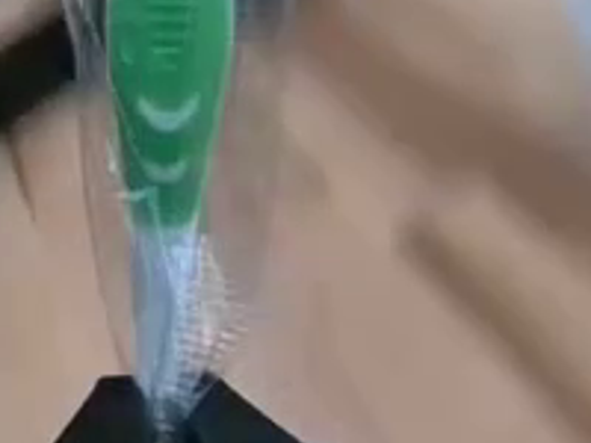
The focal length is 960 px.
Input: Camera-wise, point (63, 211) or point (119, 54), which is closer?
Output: point (119, 54)
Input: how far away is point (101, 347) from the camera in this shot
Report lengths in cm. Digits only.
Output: 41.8
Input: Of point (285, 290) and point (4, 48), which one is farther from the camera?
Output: point (4, 48)
